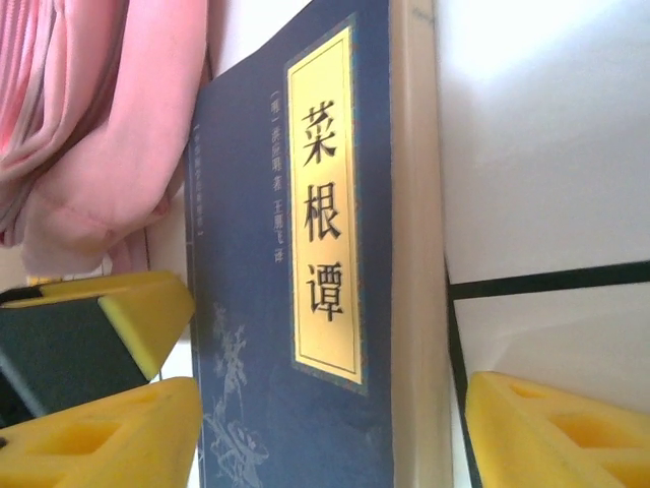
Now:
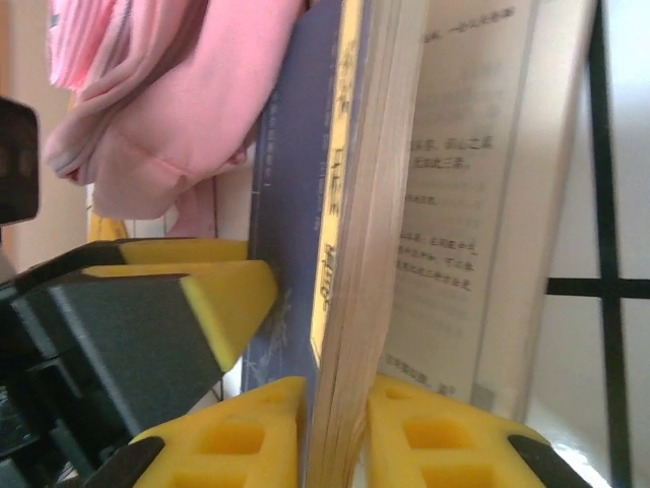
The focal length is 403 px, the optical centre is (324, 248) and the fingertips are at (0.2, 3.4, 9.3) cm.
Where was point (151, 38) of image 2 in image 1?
[64, 108]
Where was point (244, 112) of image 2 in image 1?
[160, 168]
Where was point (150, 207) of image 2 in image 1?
[81, 262]
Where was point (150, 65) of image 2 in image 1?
[66, 132]
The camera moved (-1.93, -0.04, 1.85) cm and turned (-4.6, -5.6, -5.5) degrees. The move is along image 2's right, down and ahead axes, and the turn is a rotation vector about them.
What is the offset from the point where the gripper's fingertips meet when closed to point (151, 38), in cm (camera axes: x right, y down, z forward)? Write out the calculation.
In image 1: (64, 108)
Lens distortion: small
Without the rotation = (64, 108) rotated by (4.6, 5.6, 5.5) degrees = (125, 57)
Shift in x = 125 − 151 = -26 px
Pixels from centre = 125 − 324 = -199 px
Depth = (focal length × move right − pixels from centre × move ahead) / shift = (403 × (-1.93) − (-199) × 1.85) / (-26) = (-777.79 − (-368.15)) / (-26) = -409.64 / (-26) = 15.8 cm
Right of the camera = (x − centre x) × depth / focal length = (151 − 324) × 15.8 / 403 = -6.8 cm
Down from the camera = (y − centre y) × depth / focal length = (38 − 248) × 15.8 / 403 = -8.2 cm
Offset = (right, down, depth) − fingertips = (-6.8, -8.2, 15.8) − (0.2, 3.4, 9.3) = (-7.0, -11.6, 6.5) cm
If I closed now, would that point be between the fingertips? no
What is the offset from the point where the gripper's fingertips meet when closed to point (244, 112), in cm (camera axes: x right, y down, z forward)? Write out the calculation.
In image 1: (160, 168)
Lens distortion: small
Without the rotation = (160, 168) rotated by (4.6, 5.6, 5.5) degrees = (211, 124)
Shift in x = 211 − 244 = -33 px
Pixels from centre = 211 − 324 = -113 px
Depth = (focal length × move right − pixels from centre × move ahead) / shift = (403 × (-1.93) − (-113) × 1.85) / (-33) = (-777.79 − (-209.05)) / (-33) = -568.74 / (-33) = 17.2 cm
Right of the camera = (x − centre x) × depth / focal length = (244 − 324) × 17.2 / 403 = -3.4 cm
Down from the camera = (y − centre y) × depth / focal length = (112 − 248) × 17.2 / 403 = -5.8 cm
Offset = (right, down, depth) − fingertips = (-3.4, -5.8, 17.2) − (0.2, 3.4, 9.3) = (-3.6, -9.2, 7.9) cm
If I closed now, would that point be between the fingertips? no
